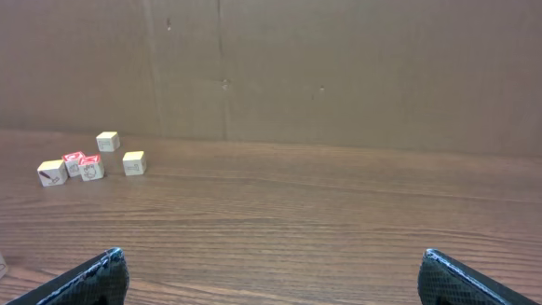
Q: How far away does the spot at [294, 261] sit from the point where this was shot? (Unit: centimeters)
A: It's about 33.8 cm away.
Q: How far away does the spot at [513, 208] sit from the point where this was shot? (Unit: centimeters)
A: It's about 42.8 cm away.
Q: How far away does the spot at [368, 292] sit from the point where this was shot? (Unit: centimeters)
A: It's about 30.0 cm away.
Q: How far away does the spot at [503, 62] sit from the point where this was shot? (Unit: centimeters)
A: It's about 52.0 cm away.
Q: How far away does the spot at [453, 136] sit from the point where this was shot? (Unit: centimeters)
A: It's about 58.6 cm away.
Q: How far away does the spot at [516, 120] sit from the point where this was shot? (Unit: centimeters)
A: It's about 55.9 cm away.
